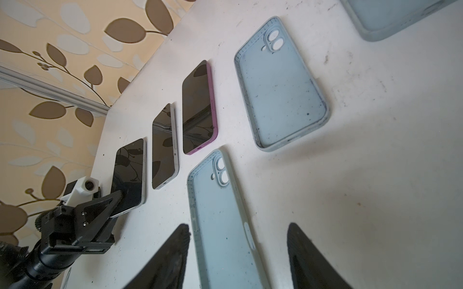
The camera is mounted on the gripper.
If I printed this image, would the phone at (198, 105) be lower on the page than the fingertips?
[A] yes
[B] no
[B]

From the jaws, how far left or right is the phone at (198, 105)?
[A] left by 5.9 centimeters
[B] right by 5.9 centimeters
[A]

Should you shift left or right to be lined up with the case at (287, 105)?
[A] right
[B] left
[A]

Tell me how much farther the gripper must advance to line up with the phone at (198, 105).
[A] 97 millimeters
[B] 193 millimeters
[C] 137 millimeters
[B]

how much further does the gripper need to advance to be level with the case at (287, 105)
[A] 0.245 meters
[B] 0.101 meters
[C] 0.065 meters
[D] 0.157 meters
[B]

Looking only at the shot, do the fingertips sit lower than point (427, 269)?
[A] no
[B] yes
[A]

